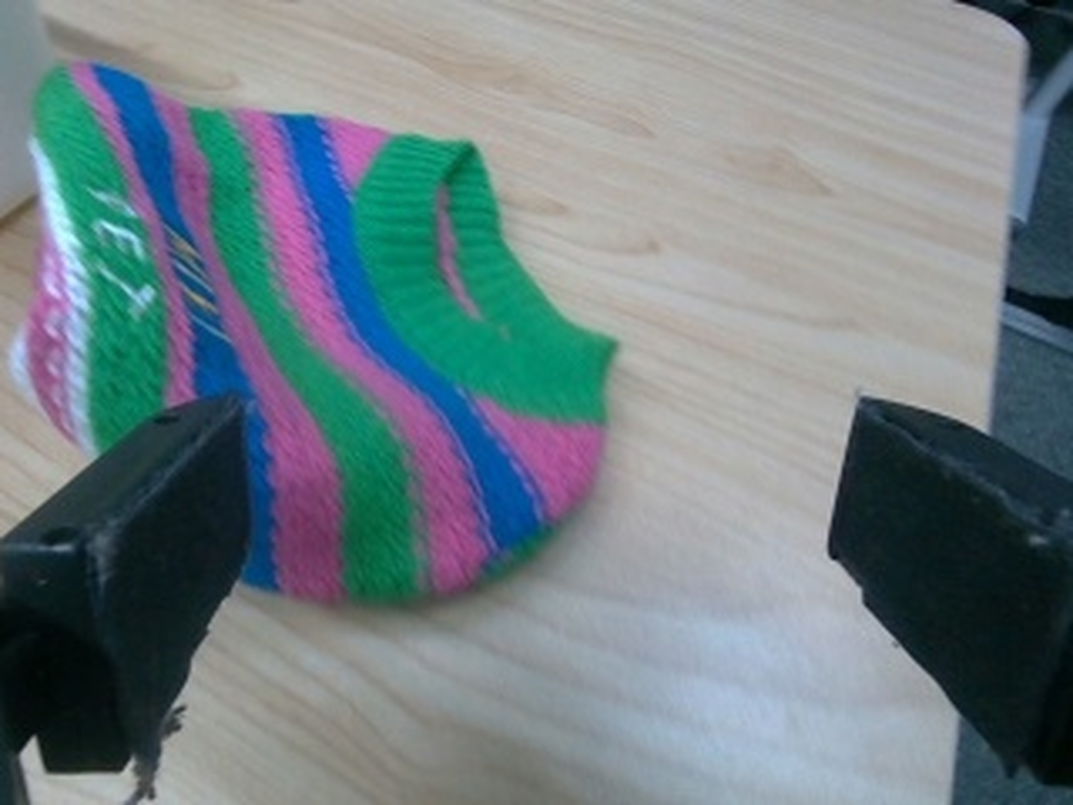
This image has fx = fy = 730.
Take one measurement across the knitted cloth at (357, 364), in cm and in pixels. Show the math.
Real span ~ 12.5 cm
Opposite edges: (36, 297), (600, 415)
Apparent span = sqrt((600 - 36)**2 + (415 - 297)**2) = 576 px
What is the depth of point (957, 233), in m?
0.259
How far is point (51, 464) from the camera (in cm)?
17.8
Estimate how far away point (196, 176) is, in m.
0.195
